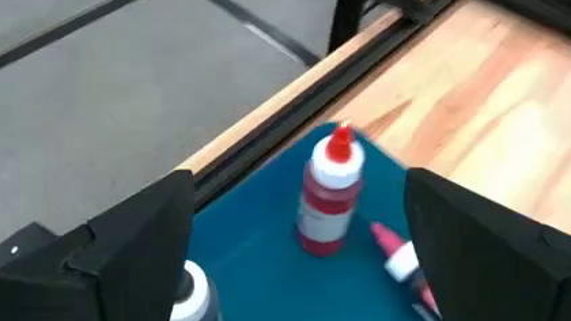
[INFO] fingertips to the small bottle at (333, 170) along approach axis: 12cm
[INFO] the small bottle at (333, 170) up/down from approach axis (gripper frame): 6cm down
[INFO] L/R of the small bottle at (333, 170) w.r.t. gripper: Right
